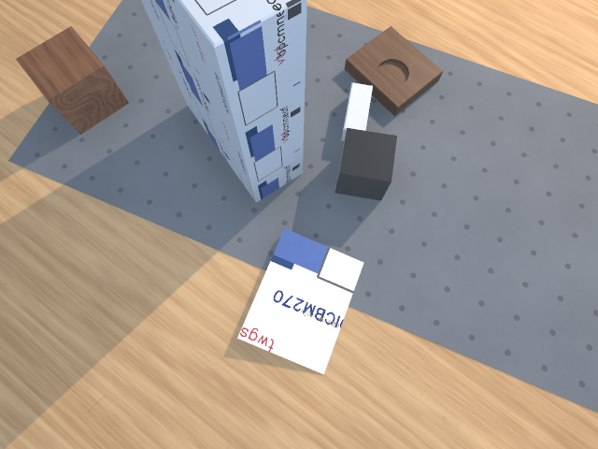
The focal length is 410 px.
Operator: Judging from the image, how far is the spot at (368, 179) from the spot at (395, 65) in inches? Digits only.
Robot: 5
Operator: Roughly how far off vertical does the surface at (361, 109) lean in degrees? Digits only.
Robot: 90
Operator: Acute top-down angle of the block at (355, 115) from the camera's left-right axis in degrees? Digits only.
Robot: 79
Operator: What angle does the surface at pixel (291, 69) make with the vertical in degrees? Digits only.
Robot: 0
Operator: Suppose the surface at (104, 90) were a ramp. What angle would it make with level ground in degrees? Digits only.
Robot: 90
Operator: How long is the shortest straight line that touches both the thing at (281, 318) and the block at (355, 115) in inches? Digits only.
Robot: 3
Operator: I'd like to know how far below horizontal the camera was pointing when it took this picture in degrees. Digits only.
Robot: 72
